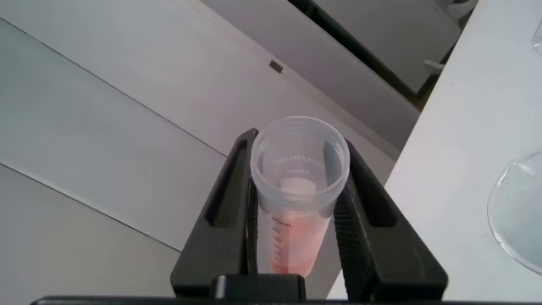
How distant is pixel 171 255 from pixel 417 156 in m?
0.904

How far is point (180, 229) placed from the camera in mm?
1010

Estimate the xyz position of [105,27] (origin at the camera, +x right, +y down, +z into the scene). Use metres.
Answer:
(-0.486, -0.375, 0.820)

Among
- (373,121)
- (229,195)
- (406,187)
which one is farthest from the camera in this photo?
(373,121)

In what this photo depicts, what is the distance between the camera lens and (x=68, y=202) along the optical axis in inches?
35.20

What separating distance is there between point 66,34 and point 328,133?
105.4 centimetres

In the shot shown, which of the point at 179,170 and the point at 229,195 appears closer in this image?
the point at 229,195

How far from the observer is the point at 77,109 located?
0.912m

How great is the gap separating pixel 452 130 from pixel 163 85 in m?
0.831

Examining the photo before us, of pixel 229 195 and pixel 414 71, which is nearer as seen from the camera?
pixel 229 195

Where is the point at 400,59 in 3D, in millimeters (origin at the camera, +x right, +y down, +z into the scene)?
(724, -497, 1473)

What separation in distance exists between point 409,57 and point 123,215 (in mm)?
1565

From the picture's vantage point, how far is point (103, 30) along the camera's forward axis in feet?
2.712

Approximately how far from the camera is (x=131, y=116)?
3.144 feet

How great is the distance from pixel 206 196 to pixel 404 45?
1.289 m

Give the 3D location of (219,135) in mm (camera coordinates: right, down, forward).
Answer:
(-170, -57, 1002)

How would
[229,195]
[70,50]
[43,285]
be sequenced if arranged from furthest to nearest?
[70,50] > [43,285] > [229,195]

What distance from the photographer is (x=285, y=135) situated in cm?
10.8

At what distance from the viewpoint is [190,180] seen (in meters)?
1.016

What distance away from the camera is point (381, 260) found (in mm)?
68

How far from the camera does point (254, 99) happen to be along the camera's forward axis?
2.928 feet

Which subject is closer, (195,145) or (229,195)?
(229,195)

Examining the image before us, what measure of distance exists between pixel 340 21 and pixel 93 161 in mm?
1262
